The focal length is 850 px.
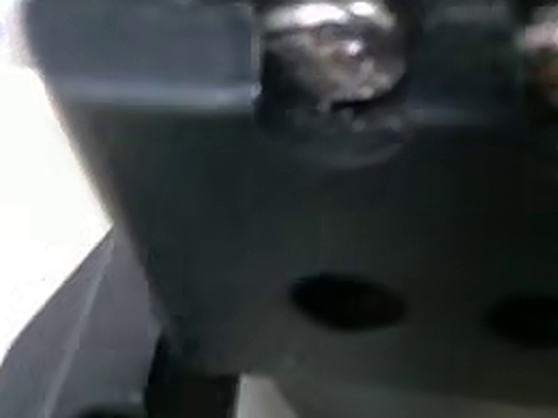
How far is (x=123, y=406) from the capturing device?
63mm

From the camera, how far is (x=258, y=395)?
9.2cm

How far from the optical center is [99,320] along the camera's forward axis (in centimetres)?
6.9

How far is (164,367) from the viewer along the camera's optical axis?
2.60 inches

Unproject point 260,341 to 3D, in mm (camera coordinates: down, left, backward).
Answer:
(9, 1, -58)

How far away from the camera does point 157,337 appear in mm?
67

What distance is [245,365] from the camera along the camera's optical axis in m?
0.061

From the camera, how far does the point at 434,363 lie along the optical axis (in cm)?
5.6

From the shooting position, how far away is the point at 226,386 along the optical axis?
7.6cm

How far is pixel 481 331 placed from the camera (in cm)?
5.3
